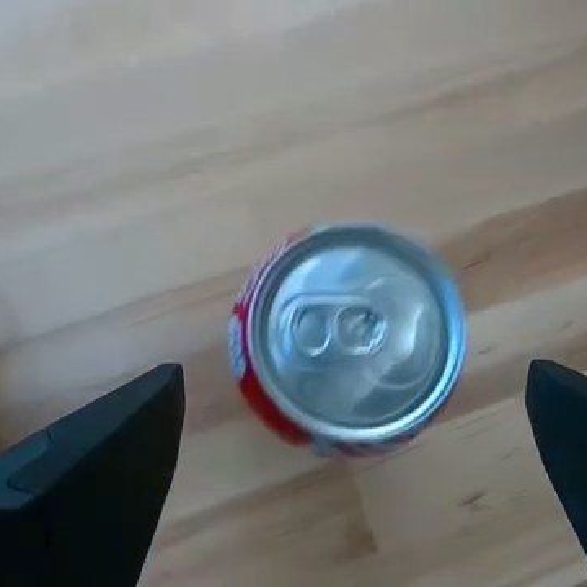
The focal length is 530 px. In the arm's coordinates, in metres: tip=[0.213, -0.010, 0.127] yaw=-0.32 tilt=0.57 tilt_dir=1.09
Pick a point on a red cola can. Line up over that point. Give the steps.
Red cola can: at (346, 323)
Going straight down, the gripper lands at: (340, 393)
Gap right in the picture ≈ 0.002 m
Gap up in the picture ≈ 0.017 m
Picture right, in the arm's axes = (cos(yaw), sin(yaw)) = (cos(-0.32), sin(-0.32)) = (0.949, -0.315)
Picture up, in the arm's axes = (-sin(yaw), cos(yaw)) = (0.315, 0.949)
Move = gap right * picture right + gap up * picture up = 0.002 * (0.949, -0.315) + 0.017 * (0.315, 0.949) = (0.007, 0.016) m
Goal = tip + move = (0.213, -0.010) + (0.007, 0.016) = (0.220, 0.006) m
Distance to move = sqrt(0.007^2 + 0.016^2) = 0.017 m
Lined up before moving (within 0.02 m)? 0.017 < 0.02, so yes
